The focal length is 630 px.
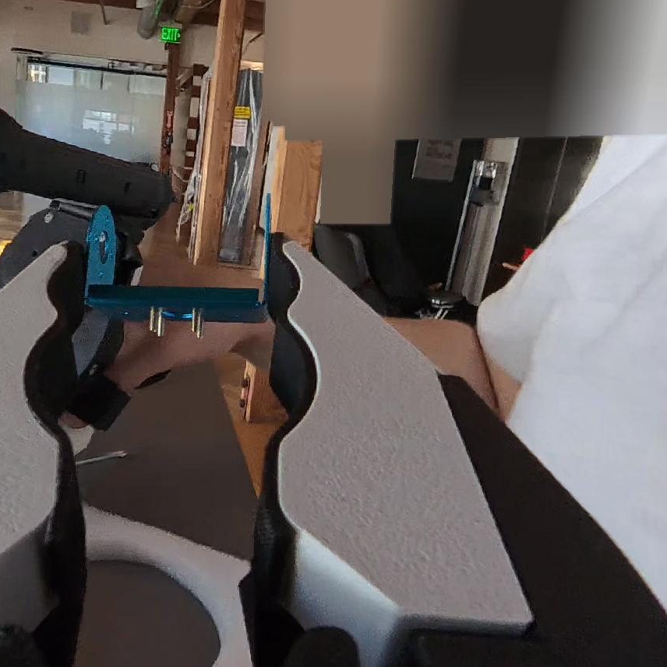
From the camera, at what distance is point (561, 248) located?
352mm

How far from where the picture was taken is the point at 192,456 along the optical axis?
38.4 centimetres

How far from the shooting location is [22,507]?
2.66 inches

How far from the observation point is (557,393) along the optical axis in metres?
0.312

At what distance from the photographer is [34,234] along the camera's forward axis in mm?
288

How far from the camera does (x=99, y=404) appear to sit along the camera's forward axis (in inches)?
11.07
